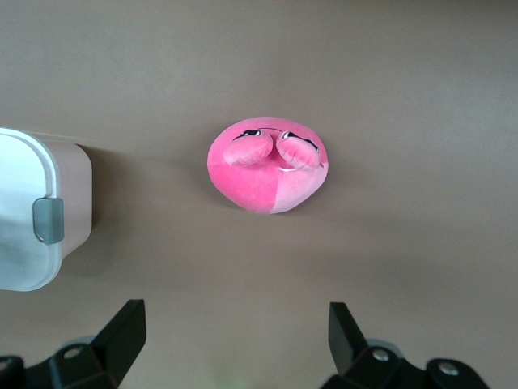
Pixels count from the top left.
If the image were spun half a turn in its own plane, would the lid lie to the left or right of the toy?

right

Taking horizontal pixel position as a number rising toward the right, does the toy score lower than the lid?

no

